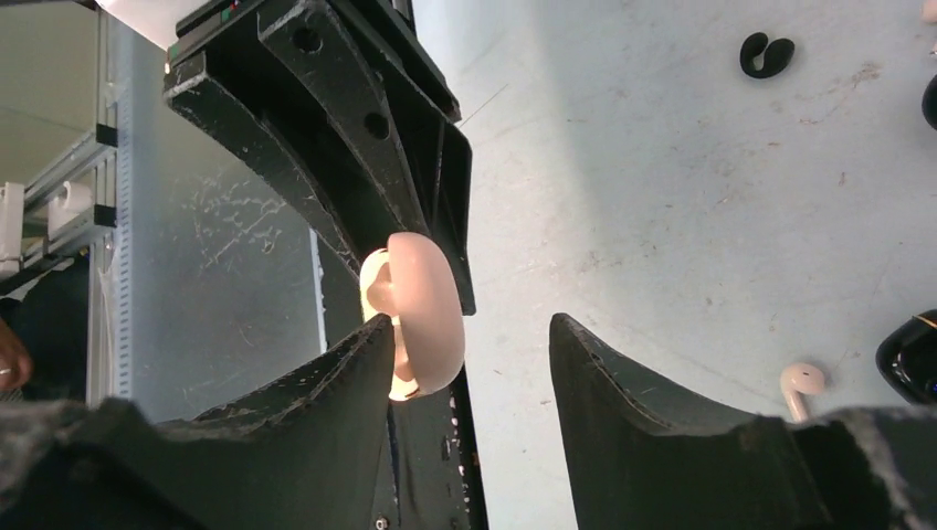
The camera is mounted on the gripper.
how far left or right do the fingers have to go to be in line with the black earbud at pixel <766, 53>
Answer:
0.163 meters right
Determine how far the end effector tips are from the whitish earbud at pixel <801, 381>.
Answer:
approx. 0.189 meters
Please find the distance between the lid at pixel <429, 309> and the gripper's fingertips.
Answer:
approx. 0.014 meters
